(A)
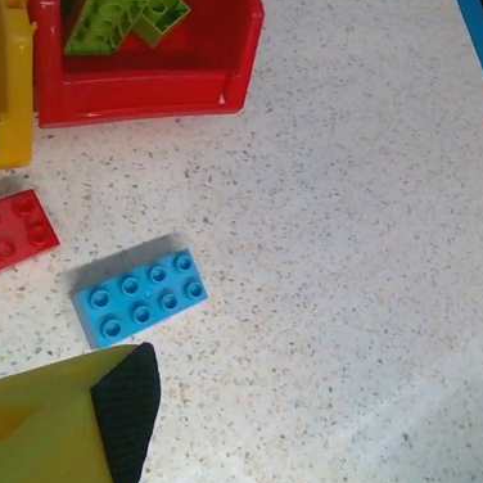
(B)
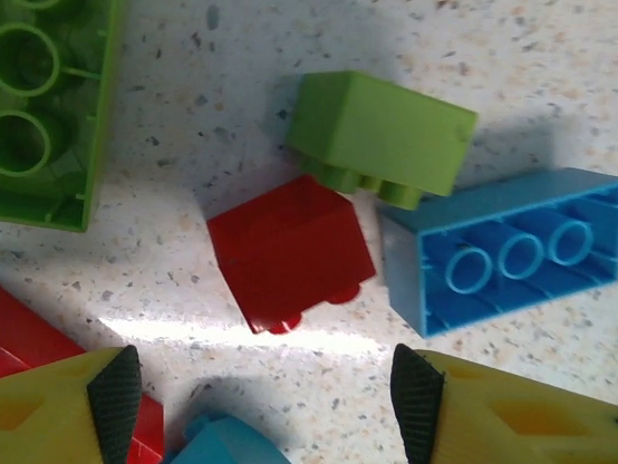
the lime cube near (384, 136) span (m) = 0.04
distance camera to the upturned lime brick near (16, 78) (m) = 0.09
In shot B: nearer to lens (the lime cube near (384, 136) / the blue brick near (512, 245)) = lime cube
